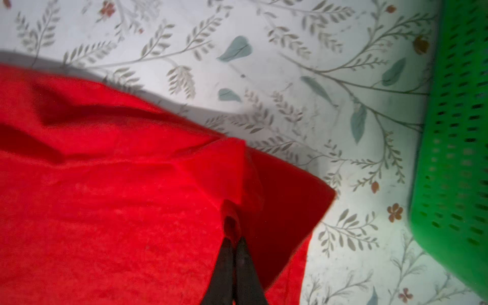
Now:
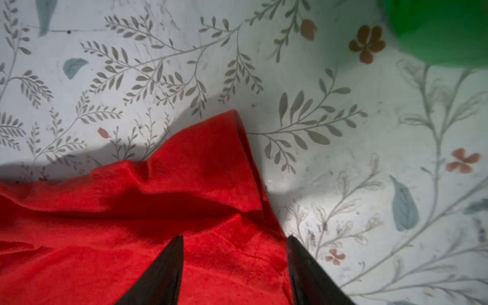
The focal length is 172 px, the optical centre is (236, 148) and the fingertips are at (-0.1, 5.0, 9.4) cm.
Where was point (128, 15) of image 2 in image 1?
[290, 102]
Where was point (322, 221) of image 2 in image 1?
[326, 296]
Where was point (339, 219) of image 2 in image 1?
[336, 299]
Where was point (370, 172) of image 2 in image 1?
[365, 279]
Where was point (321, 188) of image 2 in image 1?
[337, 274]
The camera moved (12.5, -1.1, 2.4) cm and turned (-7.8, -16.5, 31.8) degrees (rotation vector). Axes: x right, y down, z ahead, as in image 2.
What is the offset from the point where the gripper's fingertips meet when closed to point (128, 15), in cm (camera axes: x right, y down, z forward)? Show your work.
Same point in image 1: (290, 102)
Lens distortion: small
Without the rotation = (290, 102) rotated by (7.8, 16.5, -31.8) degrees = (306, 28)
Disparity in x = 306 − 128 = 178 px
Pixels from centre = 306 − 236 = 70 px
Depth = (focal length × move right − pixels from centre × move ahead) / disparity = (172 × 12.5 − 70 × 2.4) / 178 = (2150 − 168) / 178 = 1982 / 178 = 11.1 cm
Right of the camera ≈ -7.0 cm
Down from the camera ≈ -8.1 cm
Offset = (right, down, depth) − fingertips = (-7.0, -8.1, 11.1) − (-0.1, 5.0, 9.4) = (-6.9, -13.1, 1.7) cm
Between the fingers? no
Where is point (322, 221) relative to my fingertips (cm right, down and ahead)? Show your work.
Same point in image 1: (326, 296)
Lens distortion: small
Without the rotation = (326, 296) rotated by (7.8, 16.5, -31.8) degrees = (467, 201)
Disparity in x = 467 − 322 = 145 px
Pixels from centre = 467 − 236 = 231 px
Depth = (focal length × move right − pixels from centre × move ahead) / disparity = (172 × 12.5 − 231 × 2.4) / 145 = (2150 − 554.4) / 145 = 1595.6 / 145 = 11.0 cm
Right of the camera ≈ 5.6 cm
Down from the camera ≈ 4.4 cm
Offset = (right, down, depth) − fingertips = (5.6, 4.4, 11.0) − (-0.1, 5.0, 9.4) = (5.7, -0.6, 1.6) cm
Between the fingers? no
